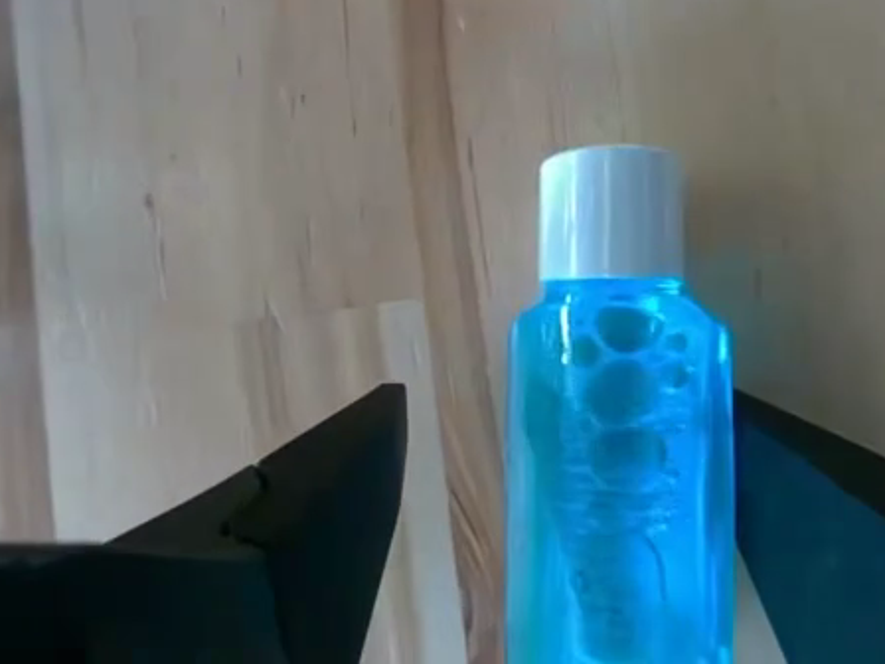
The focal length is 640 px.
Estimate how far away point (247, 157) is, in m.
0.12
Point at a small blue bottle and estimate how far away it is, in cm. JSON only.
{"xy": [617, 487], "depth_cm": 8.6}
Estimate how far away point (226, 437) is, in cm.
12.1
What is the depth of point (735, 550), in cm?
10.1
